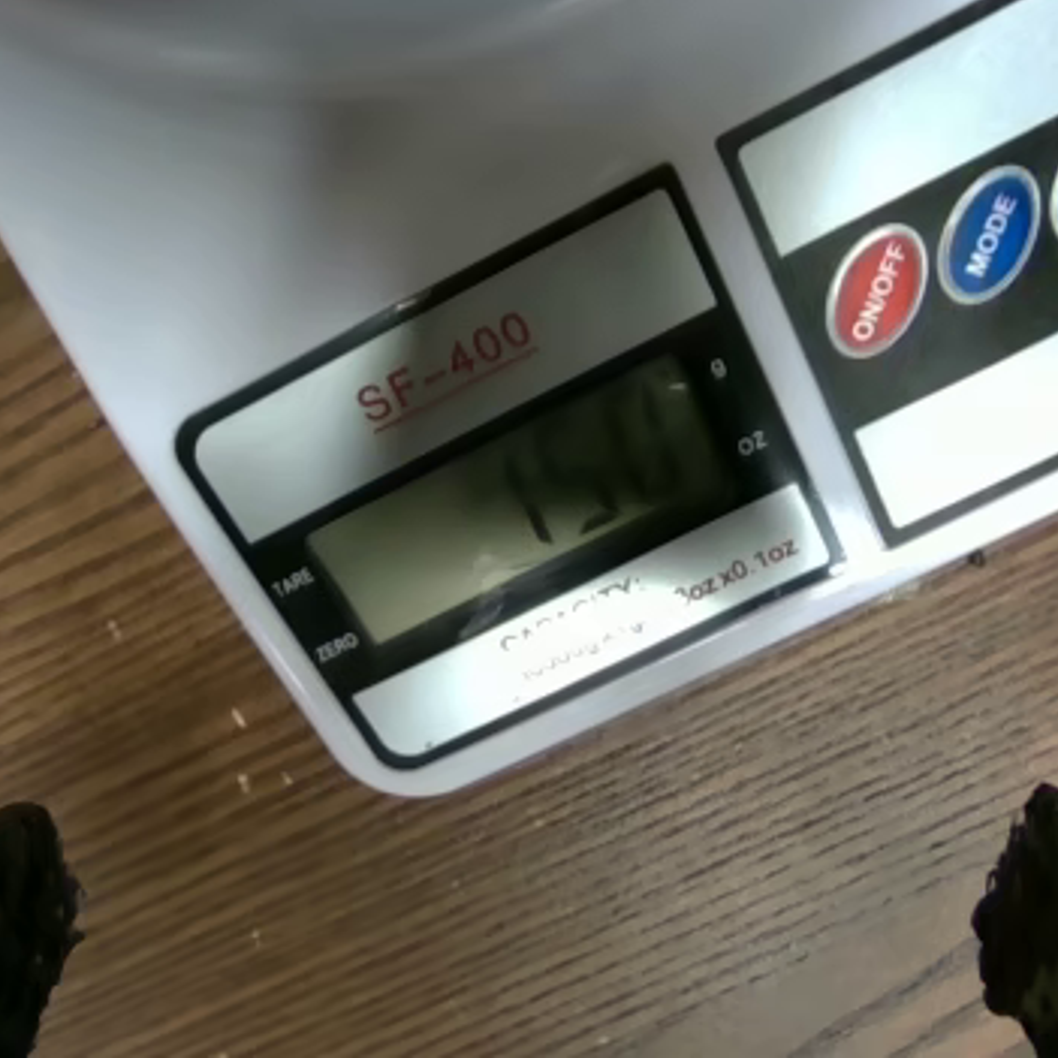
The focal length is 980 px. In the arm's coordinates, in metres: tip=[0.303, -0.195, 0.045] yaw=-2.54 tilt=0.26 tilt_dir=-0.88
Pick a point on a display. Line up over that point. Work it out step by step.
Display: pixel (610, 465)
Spot straight below the gripper: (550, 713)
Gap right in the image ≈ 0.007 m
Gap up in the image ≈ 0.034 m
Image right, in the arm's axes = (cos(yaw), sin(yaw)) = (cos(-2.54), sin(-2.54)) = (-0.824, -0.566)
Image up, in the arm's axes = (-sin(yaw), cos(yaw)) = (0.566, -0.824)
Move = gap right * image right + gap up * image up = 0.007 * (-0.824, -0.566) + 0.034 * (0.566, -0.824) = (0.013, -0.032) m
Target = tip + move = (0.303, -0.195) + (0.013, -0.032) = (0.316, -0.227) m
Distance to move = sqrt(0.013^2 + (-0.032)^2) = 0.035 m
Lined up before the move (within 0.02 m)? 0.035 >= 0.02, so no
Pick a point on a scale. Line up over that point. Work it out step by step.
Scale: pixel (622, 299)
Spot straight below the gripper: (550, 713)
Gap right in the image ≈ 0.008 m
Gap up in the image ≈ 0.054 m
Image right, in the arm's axes = (cos(yaw), sin(yaw)) = (cos(-2.54), sin(-2.54)) = (-0.824, -0.566)
Image up, in the arm's axes = (-sin(yaw), cos(yaw)) = (0.566, -0.824)
Move = gap right * image right + gap up * image up = 0.008 * (-0.824, -0.566) + 0.054 * (0.566, -0.824) = (0.024, -0.049) m
Target = tip + move = (0.303, -0.195) + (0.024, -0.049) = (0.327, -0.244) m
Distance to move = sqrt(0.024^2 + (-0.049)^2) = 0.055 m
Lined up before the move (within 0.02 m)? 0.055 >= 0.02, so no
